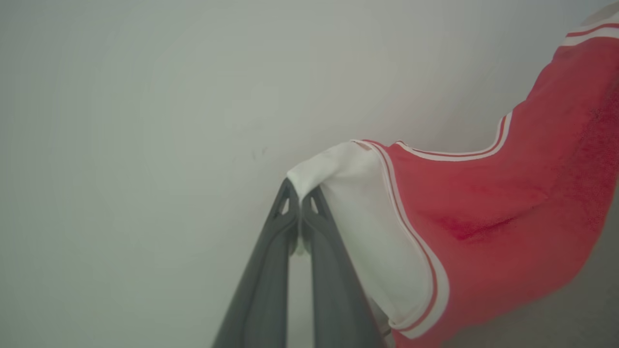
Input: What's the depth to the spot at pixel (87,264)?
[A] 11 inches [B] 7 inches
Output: [A] 11 inches
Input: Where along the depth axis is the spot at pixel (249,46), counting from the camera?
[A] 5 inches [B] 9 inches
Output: [B] 9 inches
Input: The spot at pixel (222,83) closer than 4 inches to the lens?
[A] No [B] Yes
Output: [A] No
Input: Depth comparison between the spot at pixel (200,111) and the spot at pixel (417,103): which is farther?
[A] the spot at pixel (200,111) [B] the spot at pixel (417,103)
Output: [B] the spot at pixel (417,103)
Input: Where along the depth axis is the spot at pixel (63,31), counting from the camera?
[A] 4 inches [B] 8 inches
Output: [B] 8 inches
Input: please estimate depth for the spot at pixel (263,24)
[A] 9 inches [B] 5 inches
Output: [A] 9 inches
